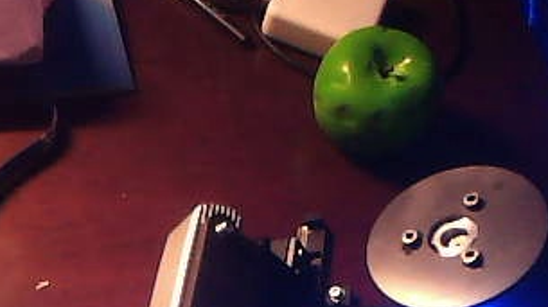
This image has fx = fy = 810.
Side to side, the width of the apple is about 75 millimetres.
